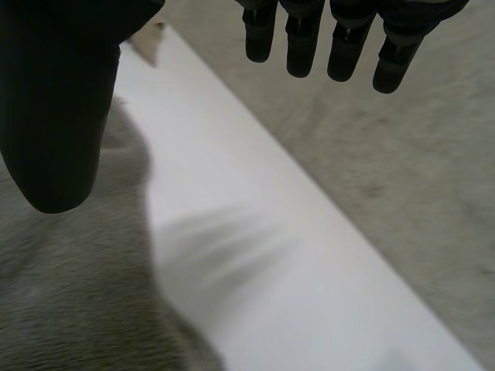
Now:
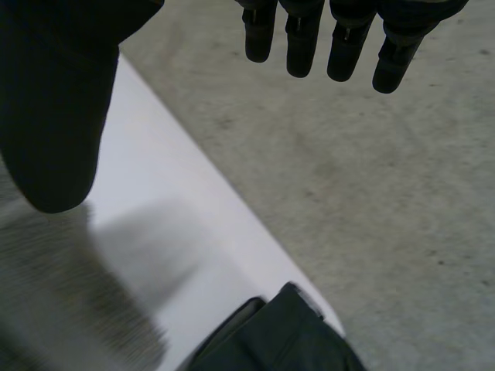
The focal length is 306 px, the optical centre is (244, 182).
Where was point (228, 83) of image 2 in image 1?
[375, 151]
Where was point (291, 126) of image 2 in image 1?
[456, 193]
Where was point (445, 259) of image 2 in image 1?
out of view
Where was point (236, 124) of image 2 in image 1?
[386, 192]
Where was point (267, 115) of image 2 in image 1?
[423, 182]
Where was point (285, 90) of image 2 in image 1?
[445, 154]
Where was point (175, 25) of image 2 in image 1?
[317, 100]
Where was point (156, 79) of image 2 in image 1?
[299, 151]
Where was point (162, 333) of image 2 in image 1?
out of view
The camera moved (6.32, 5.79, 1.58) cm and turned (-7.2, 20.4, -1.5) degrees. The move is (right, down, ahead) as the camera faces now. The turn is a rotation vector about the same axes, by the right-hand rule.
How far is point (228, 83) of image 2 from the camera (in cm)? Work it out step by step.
Match in image 1: (375, 151)
Lens distortion: small
Corrected for the turn = (375, 151) rotated by (7.2, -20.4, 1.5) degrees = (261, 117)
Shift in y = 117 - 83 = 34 px
Pixels from centre = 117 - 182 = -65 px
Depth = (focal length · move down - pixels from centre · move ahead) / shift = (306 · 5.79 - (-65) · 1.58) / 34 = (1771.74 - (-102.7)) / 34 = 1874.44 / 34 = 55.1 cm
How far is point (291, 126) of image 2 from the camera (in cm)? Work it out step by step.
Match in image 1: (456, 193)
Lens distortion: small
Corrected for the turn = (456, 193) rotated by (7.2, -20.4, 1.5) degrees = (322, 159)
Shift in y = 159 - 126 = 33 px
Pixels from centre = 159 - 182 = -23 px
Depth = (focal length · move down - pixels from centre · move ahead) / shift = (306 · 5.79 - (-23) · 1.58) / 33 = (1771.74 - (-36.34)) / 33 = 1808.08 / 33 = 54.8 cm
